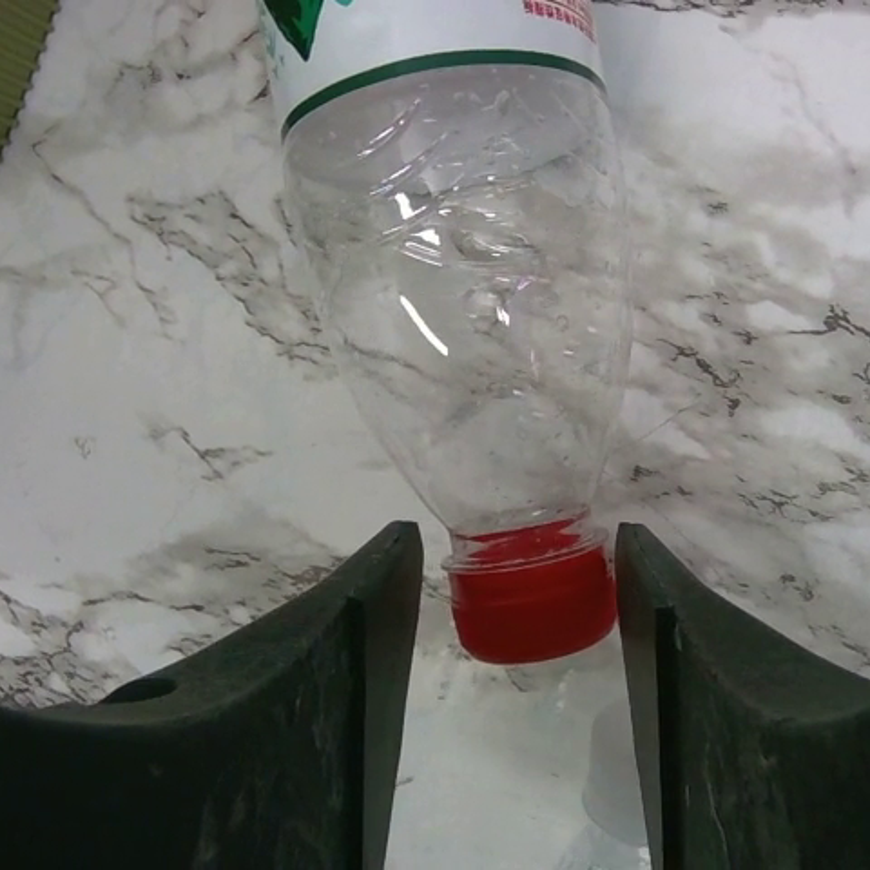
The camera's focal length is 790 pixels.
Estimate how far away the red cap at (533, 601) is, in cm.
14.8
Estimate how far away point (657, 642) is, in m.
0.10
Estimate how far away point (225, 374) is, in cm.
20.0
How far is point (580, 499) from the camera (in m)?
0.15
